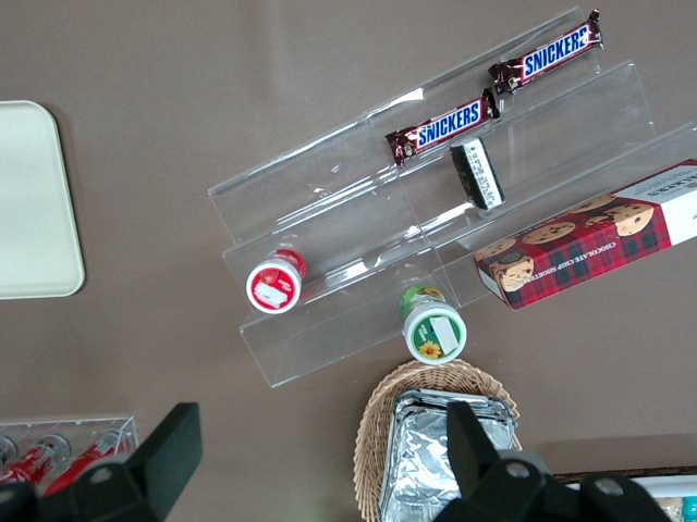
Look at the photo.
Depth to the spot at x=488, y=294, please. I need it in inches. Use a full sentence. Looking through the camera, the spot at x=488, y=294 is about 21 inches away.
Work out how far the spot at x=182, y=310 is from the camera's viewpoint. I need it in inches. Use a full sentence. Measured from the camera, the spot at x=182, y=310 is 24 inches away.
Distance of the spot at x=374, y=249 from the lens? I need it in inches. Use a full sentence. From the viewpoint of this photo, the spot at x=374, y=249 is 23 inches away.
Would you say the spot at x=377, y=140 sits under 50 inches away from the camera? Yes
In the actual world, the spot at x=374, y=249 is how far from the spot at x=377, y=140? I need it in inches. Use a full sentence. The spot at x=377, y=140 lies at a distance from the spot at x=374, y=249 of about 6 inches.
